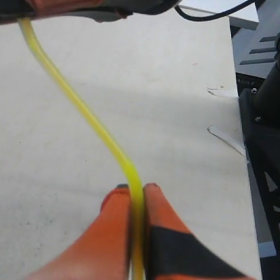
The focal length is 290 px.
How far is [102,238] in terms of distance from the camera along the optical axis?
7.7 cm

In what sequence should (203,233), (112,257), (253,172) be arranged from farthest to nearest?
(253,172) → (203,233) → (112,257)

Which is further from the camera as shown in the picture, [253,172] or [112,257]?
[253,172]

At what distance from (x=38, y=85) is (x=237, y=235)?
378 mm

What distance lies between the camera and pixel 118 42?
0.600 meters

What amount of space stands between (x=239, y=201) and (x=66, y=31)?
1.521 feet

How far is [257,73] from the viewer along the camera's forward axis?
1671 millimetres

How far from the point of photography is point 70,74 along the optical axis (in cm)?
51.1

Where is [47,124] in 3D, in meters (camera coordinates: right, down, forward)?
(-0.139, -0.023, 0.431)

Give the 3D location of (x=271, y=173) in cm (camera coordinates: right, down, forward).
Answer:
(20.9, 5.3, 46.8)

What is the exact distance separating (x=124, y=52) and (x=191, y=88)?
0.519ft

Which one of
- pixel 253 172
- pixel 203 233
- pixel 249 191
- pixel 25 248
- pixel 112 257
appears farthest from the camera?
pixel 253 172

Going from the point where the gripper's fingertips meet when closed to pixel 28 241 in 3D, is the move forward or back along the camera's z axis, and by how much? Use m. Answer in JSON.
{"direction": "forward", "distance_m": 0.203}

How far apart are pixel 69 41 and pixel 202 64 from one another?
0.279 metres

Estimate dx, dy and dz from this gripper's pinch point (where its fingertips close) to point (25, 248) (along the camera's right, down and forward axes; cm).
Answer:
(-12.4, 9.1, 19.8)

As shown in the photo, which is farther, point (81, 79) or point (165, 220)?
point (81, 79)

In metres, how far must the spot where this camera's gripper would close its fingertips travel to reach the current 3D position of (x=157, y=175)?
0.287

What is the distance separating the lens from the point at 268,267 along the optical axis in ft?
1.731

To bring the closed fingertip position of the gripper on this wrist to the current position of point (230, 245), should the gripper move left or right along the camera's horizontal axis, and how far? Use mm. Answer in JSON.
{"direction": "right", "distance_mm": 110}

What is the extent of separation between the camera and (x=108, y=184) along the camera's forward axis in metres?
0.383

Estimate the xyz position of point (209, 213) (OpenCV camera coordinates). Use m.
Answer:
(0.091, 0.095, 0.383)

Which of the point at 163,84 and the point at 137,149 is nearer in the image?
the point at 137,149

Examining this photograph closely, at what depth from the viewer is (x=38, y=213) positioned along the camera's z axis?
34.4 centimetres

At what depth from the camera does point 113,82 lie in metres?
0.517

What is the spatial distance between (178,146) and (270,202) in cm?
19.7

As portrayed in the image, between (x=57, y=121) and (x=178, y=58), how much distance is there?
0.300m

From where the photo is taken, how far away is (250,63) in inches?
64.20
